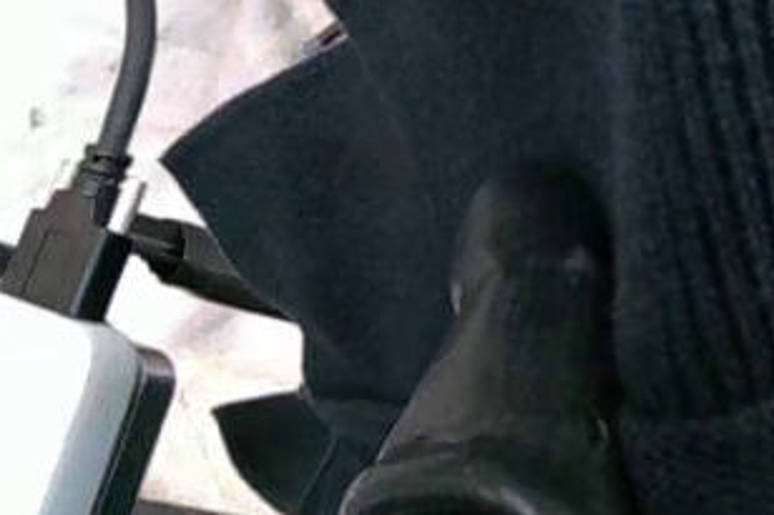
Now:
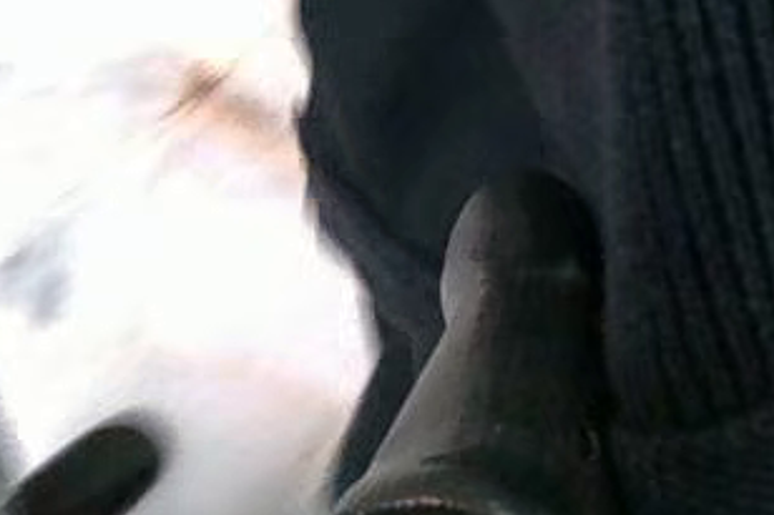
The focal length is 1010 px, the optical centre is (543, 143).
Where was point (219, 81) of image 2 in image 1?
hidden
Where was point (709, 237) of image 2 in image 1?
on the gripper
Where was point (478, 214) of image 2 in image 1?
on the gripper
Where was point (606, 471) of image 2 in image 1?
on the gripper
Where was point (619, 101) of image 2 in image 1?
on the gripper
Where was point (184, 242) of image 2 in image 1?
out of view
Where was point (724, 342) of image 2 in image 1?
on the gripper
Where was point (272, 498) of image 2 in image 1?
out of view
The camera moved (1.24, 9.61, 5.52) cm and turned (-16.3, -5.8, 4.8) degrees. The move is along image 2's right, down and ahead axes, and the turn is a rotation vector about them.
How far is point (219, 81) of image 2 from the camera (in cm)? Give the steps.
Same point in image 1: hidden, so can't triangulate
Depth ≈ 95.4 cm
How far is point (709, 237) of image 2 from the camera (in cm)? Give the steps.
Same point in image 1: it moves with the camera, so can't triangulate
Depth ≈ 5.7 cm
